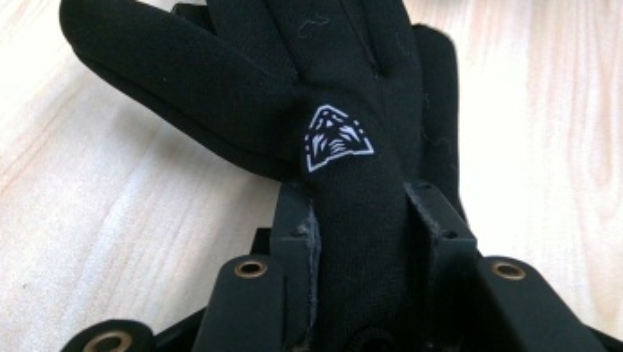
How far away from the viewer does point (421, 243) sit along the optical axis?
8.1cm

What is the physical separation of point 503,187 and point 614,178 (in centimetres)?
5.2

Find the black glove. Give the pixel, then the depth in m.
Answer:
(300, 76), 0.111 m

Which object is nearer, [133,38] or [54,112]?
[133,38]

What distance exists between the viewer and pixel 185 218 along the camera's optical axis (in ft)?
0.385

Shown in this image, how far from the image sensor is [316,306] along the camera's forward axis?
3.24 inches

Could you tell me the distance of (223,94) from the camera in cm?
9.7

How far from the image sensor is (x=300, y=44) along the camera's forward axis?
114 millimetres

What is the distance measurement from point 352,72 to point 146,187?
0.070 metres

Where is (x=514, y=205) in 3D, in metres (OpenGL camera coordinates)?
(0.074, -0.011, -0.139)

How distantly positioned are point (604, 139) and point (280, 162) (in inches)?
5.62

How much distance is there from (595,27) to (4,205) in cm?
24.8

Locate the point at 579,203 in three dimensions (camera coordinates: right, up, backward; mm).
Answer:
(102, -11, -145)

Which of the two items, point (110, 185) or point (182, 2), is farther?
point (182, 2)

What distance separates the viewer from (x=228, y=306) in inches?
2.42

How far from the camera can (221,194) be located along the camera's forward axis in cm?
12.2

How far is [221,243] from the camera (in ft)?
0.383

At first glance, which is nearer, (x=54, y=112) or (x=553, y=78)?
(x=54, y=112)
